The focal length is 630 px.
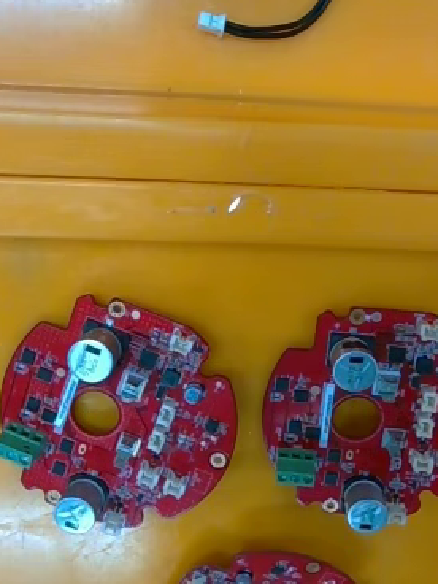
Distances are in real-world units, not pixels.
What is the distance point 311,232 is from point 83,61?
0.101 m

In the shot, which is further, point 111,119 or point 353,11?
point 353,11

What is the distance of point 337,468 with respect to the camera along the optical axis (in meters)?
0.250

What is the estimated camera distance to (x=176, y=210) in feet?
0.522

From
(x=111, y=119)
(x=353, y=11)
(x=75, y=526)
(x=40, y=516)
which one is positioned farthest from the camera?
(x=40, y=516)

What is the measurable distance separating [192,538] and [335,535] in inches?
2.50

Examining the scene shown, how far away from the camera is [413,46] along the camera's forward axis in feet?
0.698

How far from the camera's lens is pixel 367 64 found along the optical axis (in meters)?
0.214

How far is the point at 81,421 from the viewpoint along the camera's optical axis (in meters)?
0.241

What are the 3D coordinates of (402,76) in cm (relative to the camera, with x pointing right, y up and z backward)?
(6.2, 7.2, -21.5)

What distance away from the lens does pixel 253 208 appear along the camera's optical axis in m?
0.160

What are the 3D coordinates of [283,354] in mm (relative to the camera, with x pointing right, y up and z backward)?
(25, -24, -240)

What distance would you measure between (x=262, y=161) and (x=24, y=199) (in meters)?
0.059

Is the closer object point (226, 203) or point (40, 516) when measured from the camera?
point (226, 203)

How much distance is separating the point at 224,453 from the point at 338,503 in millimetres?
59

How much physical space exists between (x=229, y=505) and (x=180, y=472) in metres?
0.037

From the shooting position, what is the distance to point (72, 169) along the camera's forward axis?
155mm

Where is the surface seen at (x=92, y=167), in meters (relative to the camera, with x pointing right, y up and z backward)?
(-0.031, 0.030, -0.155)

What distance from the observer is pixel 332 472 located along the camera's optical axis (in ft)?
0.823

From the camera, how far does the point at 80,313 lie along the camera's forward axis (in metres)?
0.228

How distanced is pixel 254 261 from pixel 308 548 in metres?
0.134

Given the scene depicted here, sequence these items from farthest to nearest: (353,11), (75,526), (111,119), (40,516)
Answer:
(40,516) → (75,526) → (353,11) → (111,119)
